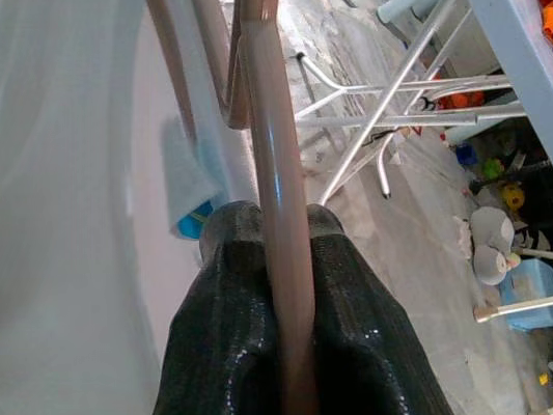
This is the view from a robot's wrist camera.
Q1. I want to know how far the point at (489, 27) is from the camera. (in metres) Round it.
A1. about 0.61 metres

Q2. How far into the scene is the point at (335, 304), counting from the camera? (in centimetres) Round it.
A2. about 6 centimetres

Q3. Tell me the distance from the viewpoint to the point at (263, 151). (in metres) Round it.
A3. about 0.06 metres

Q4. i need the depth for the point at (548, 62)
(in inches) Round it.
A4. about 24 inches

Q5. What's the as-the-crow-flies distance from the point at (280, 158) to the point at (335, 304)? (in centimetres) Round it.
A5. about 2 centimetres

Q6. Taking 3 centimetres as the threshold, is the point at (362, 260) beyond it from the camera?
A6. yes

